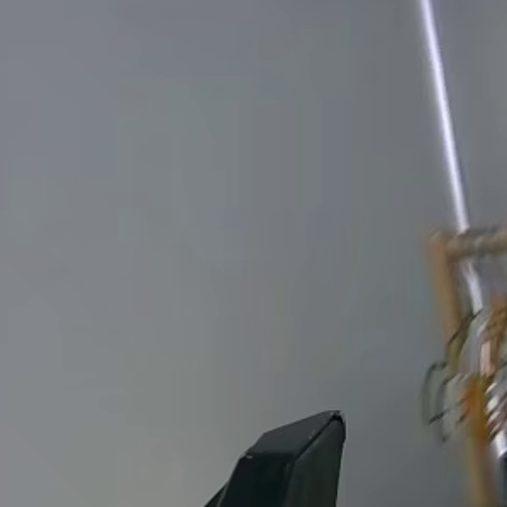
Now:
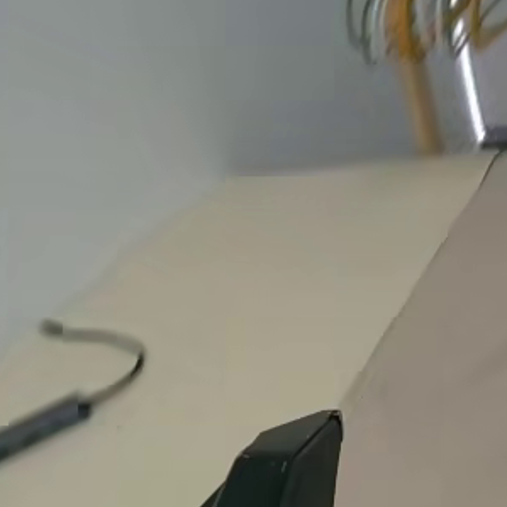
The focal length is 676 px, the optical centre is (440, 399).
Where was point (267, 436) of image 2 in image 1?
on the gripper
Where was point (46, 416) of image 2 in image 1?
out of view
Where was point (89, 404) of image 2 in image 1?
out of view
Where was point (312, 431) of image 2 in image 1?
on the gripper
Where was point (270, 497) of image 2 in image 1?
on the gripper
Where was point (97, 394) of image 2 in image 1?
out of view
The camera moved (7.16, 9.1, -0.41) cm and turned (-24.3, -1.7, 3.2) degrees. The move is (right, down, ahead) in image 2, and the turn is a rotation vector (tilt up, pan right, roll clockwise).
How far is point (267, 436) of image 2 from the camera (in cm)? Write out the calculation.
In image 1: it moves with the camera, so can't triangulate
Estimated depth ≈ 8.7 cm
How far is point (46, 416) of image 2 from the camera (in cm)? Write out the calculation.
In image 1: out of view, so can't triangulate
Estimated depth ≈ 53.0 cm
